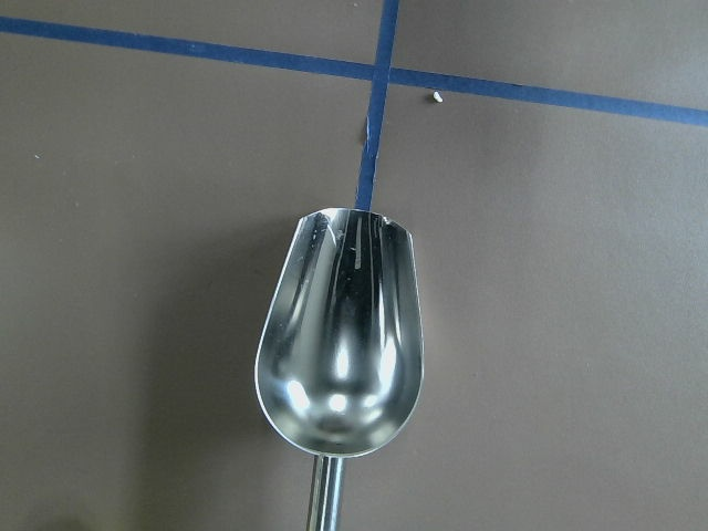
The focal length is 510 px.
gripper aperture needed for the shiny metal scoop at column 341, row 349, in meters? 0.097
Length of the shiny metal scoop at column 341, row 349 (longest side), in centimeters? 14.8
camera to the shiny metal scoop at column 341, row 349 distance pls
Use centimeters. 29.9
